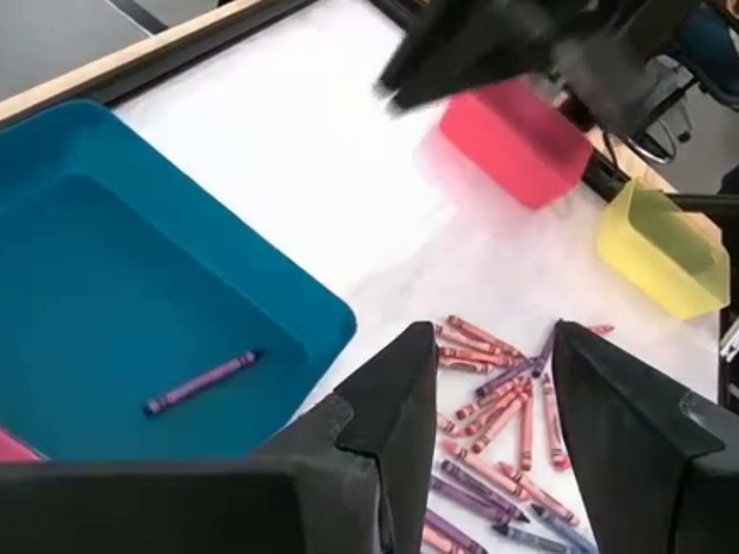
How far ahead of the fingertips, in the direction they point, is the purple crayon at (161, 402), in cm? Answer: 21.7 cm more.
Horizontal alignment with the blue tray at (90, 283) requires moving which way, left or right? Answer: It's left for the blue tray at (90, 283).
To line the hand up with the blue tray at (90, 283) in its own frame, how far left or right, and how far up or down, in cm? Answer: It's 26.1 cm left and 9.4 cm down.
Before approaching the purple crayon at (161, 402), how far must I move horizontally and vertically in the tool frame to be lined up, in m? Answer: You'd move 0.202 m left and 0.164 m down.
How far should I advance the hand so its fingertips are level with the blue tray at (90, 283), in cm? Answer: 25.9 cm or so.
